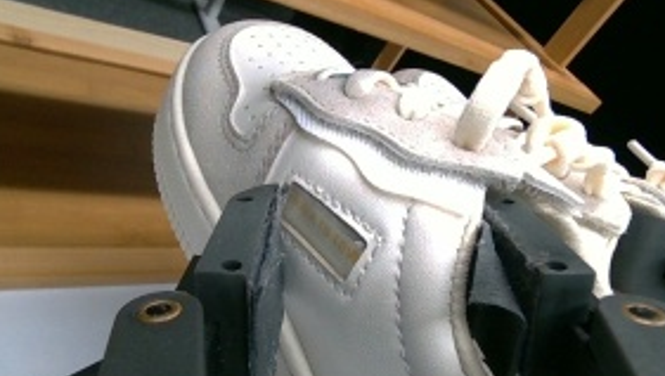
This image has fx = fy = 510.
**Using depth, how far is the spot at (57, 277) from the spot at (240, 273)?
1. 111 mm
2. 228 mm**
2.

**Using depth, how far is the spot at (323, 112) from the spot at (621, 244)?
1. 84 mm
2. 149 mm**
1.

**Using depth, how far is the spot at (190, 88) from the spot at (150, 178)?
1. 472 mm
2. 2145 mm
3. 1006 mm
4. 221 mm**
4.

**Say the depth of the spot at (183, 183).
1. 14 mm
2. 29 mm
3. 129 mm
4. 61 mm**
3.

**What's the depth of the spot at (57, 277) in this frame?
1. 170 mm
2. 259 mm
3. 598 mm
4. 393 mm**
2.

